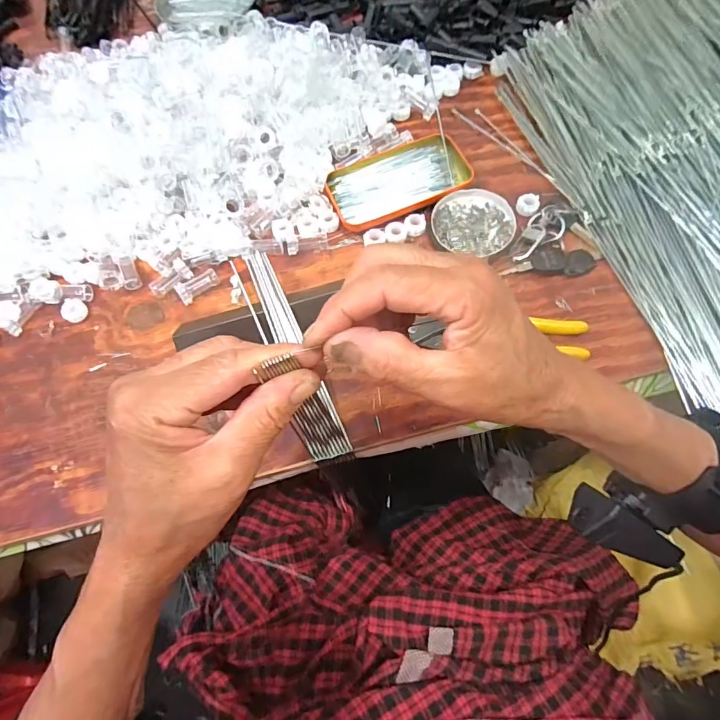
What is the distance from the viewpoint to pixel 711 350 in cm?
40.1

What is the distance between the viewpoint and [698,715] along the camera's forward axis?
2.840ft

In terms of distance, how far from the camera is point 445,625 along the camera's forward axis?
42.3 centimetres

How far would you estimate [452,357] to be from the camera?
8.38 inches

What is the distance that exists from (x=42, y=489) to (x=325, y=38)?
0.528 metres

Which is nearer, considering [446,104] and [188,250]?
[188,250]

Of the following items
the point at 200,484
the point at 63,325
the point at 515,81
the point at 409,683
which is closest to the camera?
the point at 200,484

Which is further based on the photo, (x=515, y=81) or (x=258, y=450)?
(x=515, y=81)

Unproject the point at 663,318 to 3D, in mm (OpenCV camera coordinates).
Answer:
(276, -38, 415)

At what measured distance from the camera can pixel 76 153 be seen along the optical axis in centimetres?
49.2

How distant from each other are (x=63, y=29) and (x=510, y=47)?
55.6 cm

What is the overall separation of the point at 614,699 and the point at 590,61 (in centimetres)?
61.6

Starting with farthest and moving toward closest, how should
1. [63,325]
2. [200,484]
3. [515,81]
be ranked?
[515,81], [63,325], [200,484]

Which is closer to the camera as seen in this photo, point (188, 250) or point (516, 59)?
point (188, 250)

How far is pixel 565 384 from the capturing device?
0.227m

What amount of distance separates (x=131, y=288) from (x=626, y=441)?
44.1 centimetres

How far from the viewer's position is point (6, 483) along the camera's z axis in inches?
15.49

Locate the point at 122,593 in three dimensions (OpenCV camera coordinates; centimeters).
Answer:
(-10.8, 10.6, 20.8)

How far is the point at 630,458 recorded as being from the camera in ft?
0.817

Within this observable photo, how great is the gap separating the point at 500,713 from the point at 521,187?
19.13 inches

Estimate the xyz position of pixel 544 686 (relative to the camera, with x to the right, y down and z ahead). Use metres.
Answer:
(0.156, 0.276, 0.386)

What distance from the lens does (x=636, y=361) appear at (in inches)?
15.87
